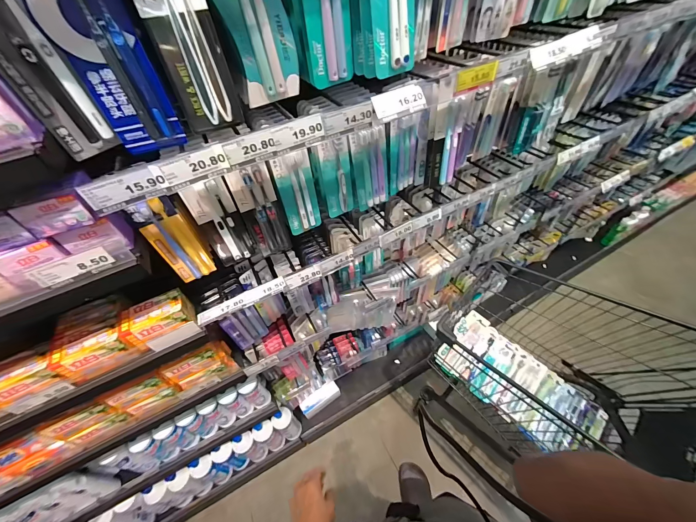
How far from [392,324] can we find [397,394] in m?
0.451

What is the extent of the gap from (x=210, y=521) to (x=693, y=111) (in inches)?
99.33

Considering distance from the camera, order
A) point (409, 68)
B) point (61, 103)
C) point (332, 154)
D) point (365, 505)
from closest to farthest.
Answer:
point (61, 103)
point (409, 68)
point (332, 154)
point (365, 505)

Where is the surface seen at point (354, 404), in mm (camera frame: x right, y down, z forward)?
(30, 645, 1332)

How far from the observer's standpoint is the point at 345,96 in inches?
22.14

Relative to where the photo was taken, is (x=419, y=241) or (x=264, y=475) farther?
(x=264, y=475)

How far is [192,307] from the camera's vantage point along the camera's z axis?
2.042 feet

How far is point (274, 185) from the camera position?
0.538 m

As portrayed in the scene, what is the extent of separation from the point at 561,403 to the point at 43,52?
1384 mm

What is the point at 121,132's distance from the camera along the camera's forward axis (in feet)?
1.247

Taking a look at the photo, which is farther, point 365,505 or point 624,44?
point 365,505

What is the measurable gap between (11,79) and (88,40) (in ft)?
0.280

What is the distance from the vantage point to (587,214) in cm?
149.6

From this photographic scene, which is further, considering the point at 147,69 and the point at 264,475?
the point at 264,475

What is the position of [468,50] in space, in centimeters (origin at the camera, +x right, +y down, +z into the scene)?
(26.6, -46.5, 65.8)

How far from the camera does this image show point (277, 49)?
1.336 feet

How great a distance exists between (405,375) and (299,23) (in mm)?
1344

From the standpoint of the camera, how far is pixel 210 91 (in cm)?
36.3

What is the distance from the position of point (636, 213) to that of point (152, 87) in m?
2.259

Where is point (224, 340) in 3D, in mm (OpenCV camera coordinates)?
(-326, 208, 782)

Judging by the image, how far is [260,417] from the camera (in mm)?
1015

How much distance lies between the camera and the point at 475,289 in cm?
113.8

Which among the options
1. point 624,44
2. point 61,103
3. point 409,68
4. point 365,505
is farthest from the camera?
point 365,505
